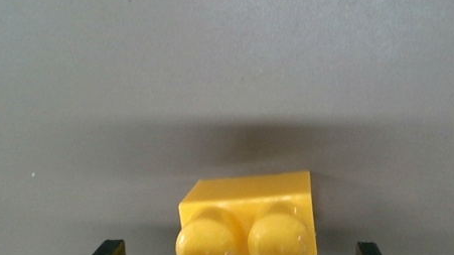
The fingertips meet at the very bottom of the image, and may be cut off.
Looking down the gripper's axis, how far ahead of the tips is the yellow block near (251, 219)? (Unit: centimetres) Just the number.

1.2

